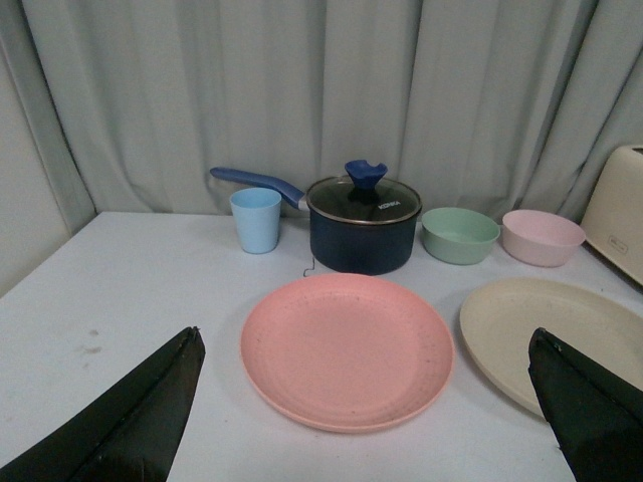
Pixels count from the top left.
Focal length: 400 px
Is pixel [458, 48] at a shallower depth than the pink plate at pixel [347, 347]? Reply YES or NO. NO.
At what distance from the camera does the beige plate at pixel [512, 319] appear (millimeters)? 493 millimeters.
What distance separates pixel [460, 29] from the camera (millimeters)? 525 millimeters.
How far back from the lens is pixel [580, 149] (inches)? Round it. 24 inches.
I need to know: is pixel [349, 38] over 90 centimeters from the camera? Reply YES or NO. NO.
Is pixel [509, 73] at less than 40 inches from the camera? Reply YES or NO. YES.
